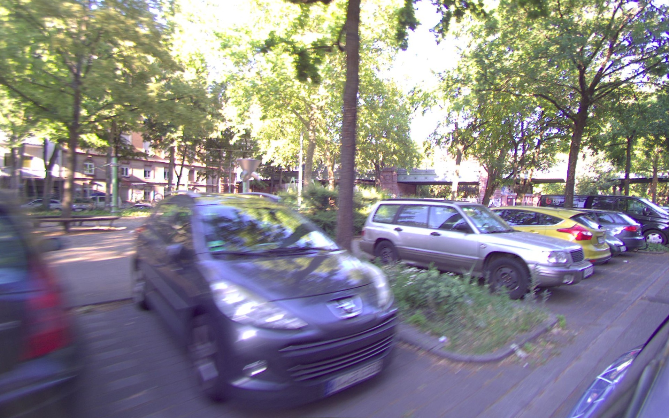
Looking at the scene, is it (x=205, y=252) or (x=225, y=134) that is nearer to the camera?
(x=205, y=252)

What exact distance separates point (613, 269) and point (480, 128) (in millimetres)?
15073

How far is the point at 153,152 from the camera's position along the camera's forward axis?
144 ft

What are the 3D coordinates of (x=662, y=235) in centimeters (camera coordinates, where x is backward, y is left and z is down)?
(-1303, -1251, 110)

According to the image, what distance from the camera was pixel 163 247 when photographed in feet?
12.2

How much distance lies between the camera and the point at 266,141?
138 feet

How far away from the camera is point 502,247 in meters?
5.62

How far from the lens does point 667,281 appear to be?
6927mm

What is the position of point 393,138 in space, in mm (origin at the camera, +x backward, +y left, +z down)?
(-29664, -5447, -5453)

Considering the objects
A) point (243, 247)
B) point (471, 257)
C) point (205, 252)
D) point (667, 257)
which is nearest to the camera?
point (205, 252)

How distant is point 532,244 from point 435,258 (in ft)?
5.54

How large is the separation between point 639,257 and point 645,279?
13.1 feet

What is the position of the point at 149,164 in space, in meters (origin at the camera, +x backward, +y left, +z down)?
(-48.06, 25.11, -5.40)

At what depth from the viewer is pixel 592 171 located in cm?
4072

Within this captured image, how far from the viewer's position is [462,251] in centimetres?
617

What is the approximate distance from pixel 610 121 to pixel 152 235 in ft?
77.0

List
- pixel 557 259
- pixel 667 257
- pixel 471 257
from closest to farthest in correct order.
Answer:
1. pixel 557 259
2. pixel 471 257
3. pixel 667 257

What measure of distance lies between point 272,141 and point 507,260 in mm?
30140

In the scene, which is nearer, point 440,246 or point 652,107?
point 440,246

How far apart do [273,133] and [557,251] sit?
35037mm

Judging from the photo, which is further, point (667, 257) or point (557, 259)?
point (667, 257)

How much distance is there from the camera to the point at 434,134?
999 inches

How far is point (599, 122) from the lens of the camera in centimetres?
2204
